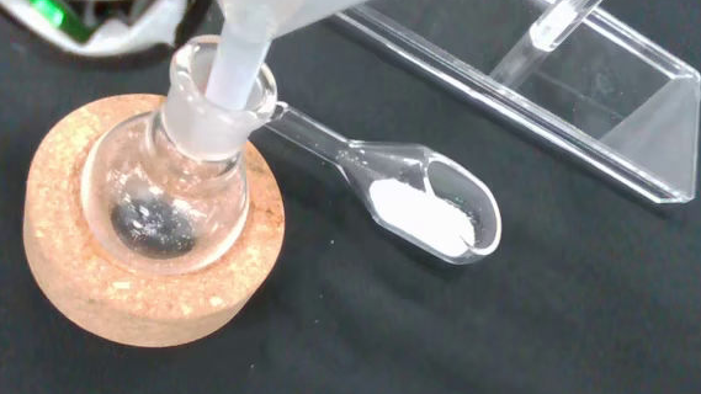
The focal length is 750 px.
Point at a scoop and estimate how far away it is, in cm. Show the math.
Position in the image: (421, 196)
Endpoints: (368, 209), (404, 144)
Apparent size = sqrt((404 - 368)^2 + (209 - 144)^2) = 74 px
True size ≈ 2.8 cm
Distance from the camera = focal length * true size / apparent size = 750 * 2.8 / 74 = 28.4 cm
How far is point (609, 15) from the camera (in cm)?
41.2
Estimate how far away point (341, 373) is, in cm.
27.0
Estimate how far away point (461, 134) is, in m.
0.341
